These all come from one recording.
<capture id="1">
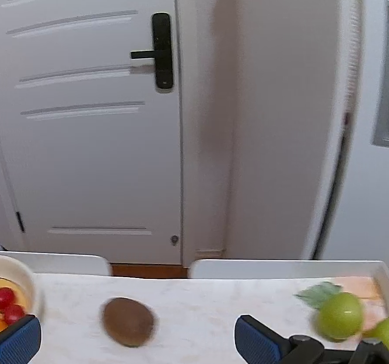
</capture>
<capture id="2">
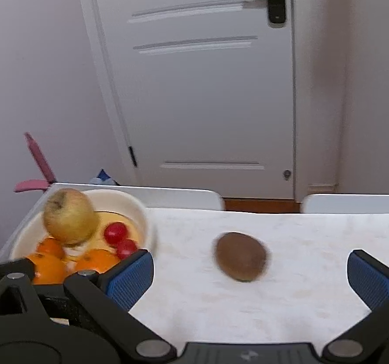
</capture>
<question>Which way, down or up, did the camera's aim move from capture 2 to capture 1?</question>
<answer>up</answer>
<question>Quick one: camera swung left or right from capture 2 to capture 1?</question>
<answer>right</answer>
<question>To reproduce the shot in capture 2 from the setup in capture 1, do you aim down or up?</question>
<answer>down</answer>
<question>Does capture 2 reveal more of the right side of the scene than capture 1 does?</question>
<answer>no</answer>
